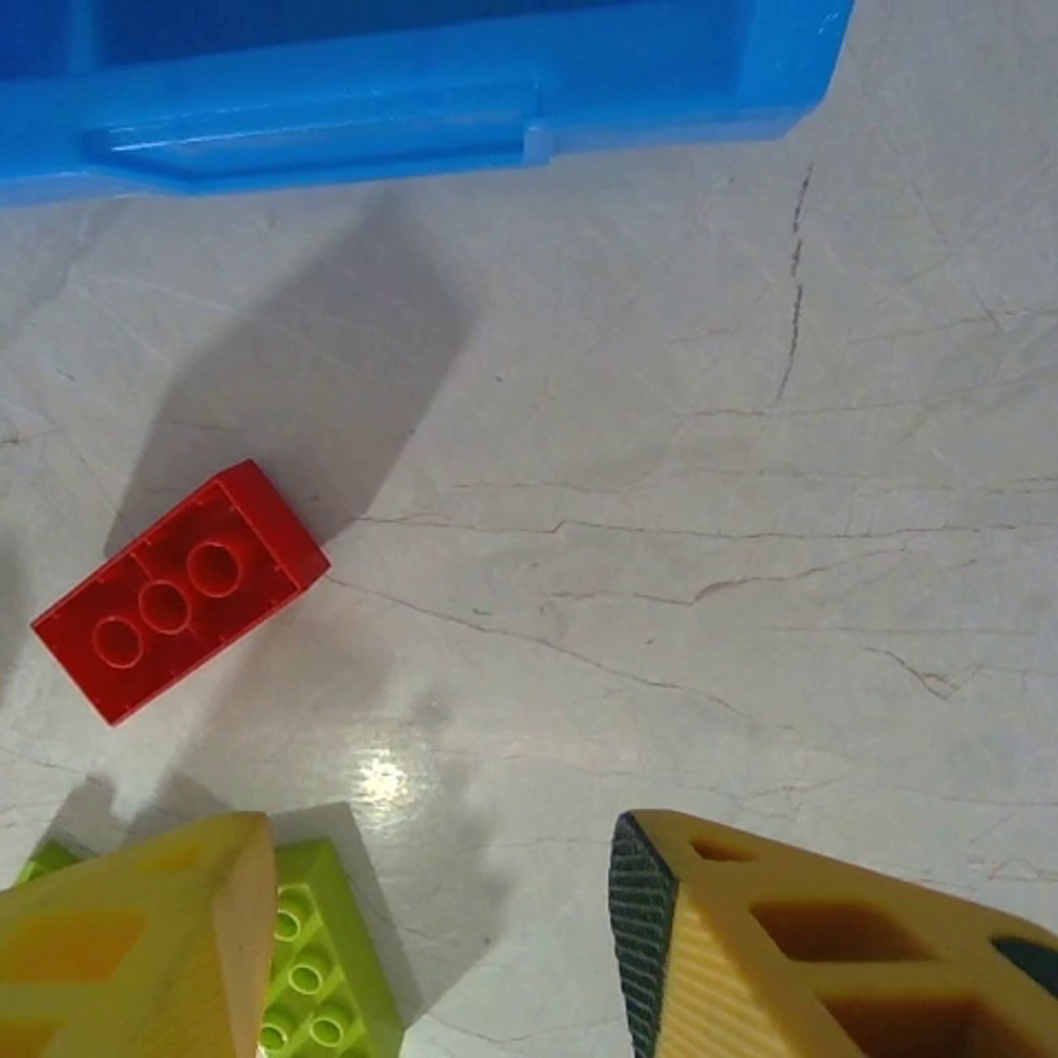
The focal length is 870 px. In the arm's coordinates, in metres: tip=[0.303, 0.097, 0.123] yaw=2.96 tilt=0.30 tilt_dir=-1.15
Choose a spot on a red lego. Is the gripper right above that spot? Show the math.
Red lego: pixel (184, 589)
Going straight down, the gripper lands at: (524, 580)
Gap right in the picture ≈ -0.075 m
Gap up in the picture ≈ 0.000 m
Picture right, in the arm's axes = (cos(yaw), sin(yaw)) = (cos(2.96), sin(2.96)) = (-0.984, 0.181)
Picture up, in the arm's axes = (-sin(yaw), cos(yaw)) = (-0.181, -0.984)
Move = gap right × picture right + gap up × picture up = -0.075 × (-0.984, 0.181) + 0.000 × (-0.181, -0.984) = (0.074, -0.014) m
Target = tip + move = (0.303, 0.097) + (0.074, -0.014) = (0.377, 0.083) m
Distance to move = √(0.074² + (-0.014)²) = 0.075 m
Lined up (within 0.02 m)? 0.075 ≥ 0.02, so no
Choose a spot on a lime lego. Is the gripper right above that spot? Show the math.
Lime lego: pixel (320, 970)
Going straight down, the gripper lands at: (524, 580)
Gap right in the picture ≈ -0.050 m
Gap up in the picture ≈ -0.100 m
Picture right, in the arm's axes = (cos(yaw), sin(yaw)) = (cos(2.96), sin(2.96)) = (-0.984, 0.181)
Picture up, in the arm's axes = (-sin(yaw), cos(yaw)) = (-0.181, -0.984)
Move = gap right × picture right + gap up × picture up = -0.050 × (-0.984, 0.181) + (-0.100) × (-0.181, -0.984) = (0.067, 0.089) m
Target = tip + move = (0.303, 0.097) + (0.067, 0.089) = (0.370, 0.186) m
Distance to move = √(0.067² + 0.089²) = 0.111 m
Lined up (within 0.02 m)? 0.111 ≥ 0.02, so no
